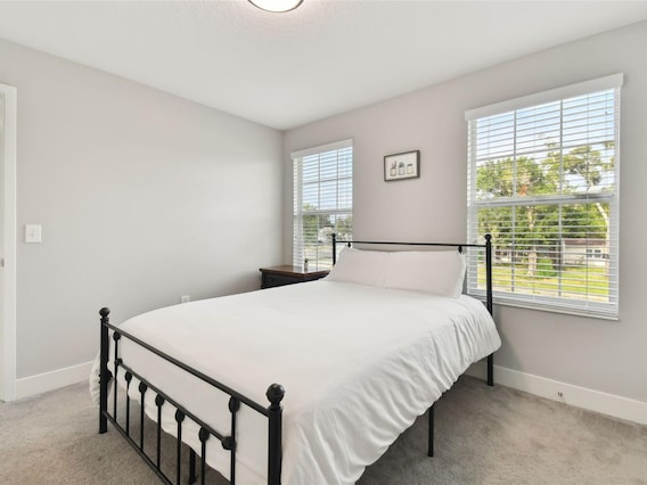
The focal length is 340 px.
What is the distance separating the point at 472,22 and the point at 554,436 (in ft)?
8.26

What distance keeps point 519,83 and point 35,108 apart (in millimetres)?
3539

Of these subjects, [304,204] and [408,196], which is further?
[304,204]

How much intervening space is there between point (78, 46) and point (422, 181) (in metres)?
2.81

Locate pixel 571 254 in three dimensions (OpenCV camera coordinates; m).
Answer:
(1.71, 0.08, 2.31)

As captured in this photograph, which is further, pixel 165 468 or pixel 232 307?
pixel 232 307

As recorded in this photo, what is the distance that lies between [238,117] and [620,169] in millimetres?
3395

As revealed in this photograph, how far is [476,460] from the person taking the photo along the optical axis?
5.69ft

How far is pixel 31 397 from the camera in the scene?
241 centimetres

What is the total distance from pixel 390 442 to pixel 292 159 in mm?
3474

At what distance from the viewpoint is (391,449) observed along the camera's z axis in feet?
5.96

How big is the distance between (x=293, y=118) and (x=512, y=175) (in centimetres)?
237

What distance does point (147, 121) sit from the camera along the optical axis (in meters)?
3.03

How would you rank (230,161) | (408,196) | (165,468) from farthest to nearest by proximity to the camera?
(230,161) > (408,196) > (165,468)

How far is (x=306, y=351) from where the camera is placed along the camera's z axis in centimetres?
137

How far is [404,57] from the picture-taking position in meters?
2.49

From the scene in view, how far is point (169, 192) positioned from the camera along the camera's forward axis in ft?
10.5

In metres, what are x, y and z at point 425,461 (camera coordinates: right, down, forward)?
(0.52, 1.12, 1.72)

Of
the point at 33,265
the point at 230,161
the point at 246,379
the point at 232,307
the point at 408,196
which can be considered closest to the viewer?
the point at 246,379

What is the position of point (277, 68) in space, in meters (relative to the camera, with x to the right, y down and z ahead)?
(-0.36, -1.37, 2.68)

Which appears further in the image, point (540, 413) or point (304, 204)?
point (304, 204)

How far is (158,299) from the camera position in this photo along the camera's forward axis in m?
3.14

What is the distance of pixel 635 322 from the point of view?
6.91 feet
